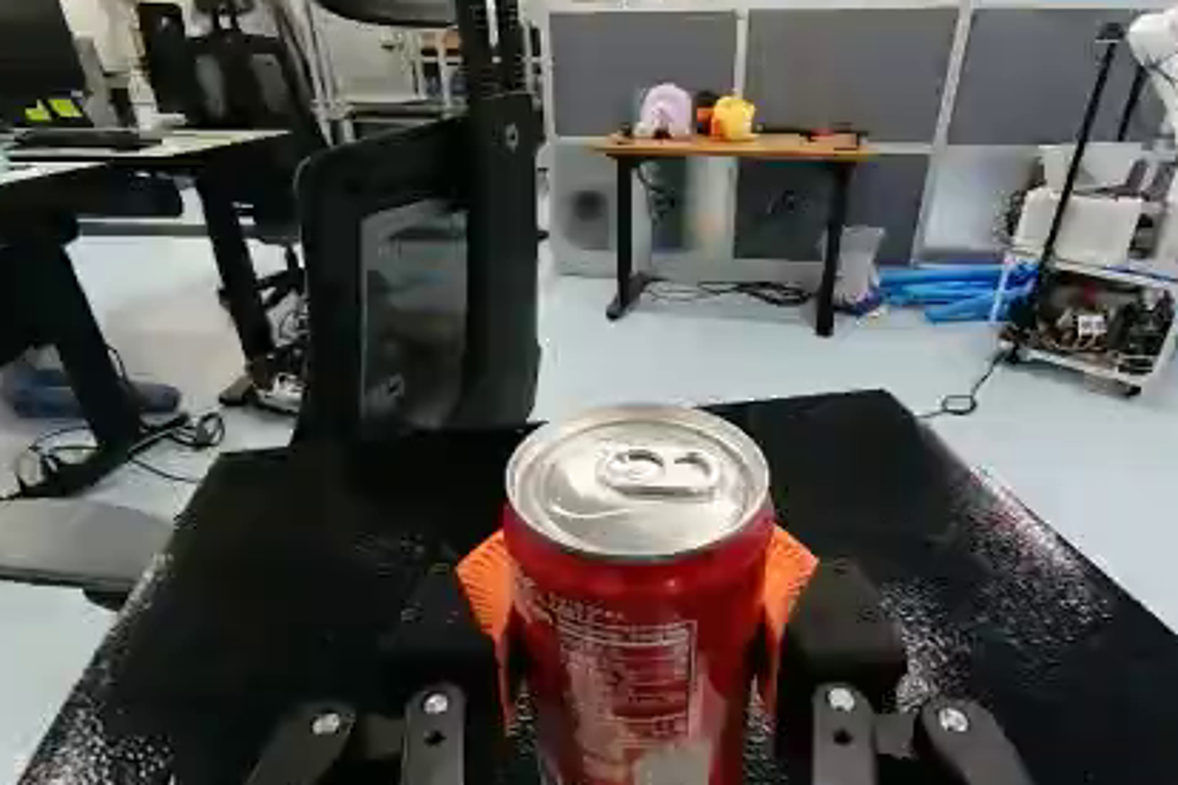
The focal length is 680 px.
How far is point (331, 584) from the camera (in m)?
0.33
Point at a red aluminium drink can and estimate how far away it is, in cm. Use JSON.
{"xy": [621, 652], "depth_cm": 14.6}
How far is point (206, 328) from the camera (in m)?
2.84
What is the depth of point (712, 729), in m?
0.17
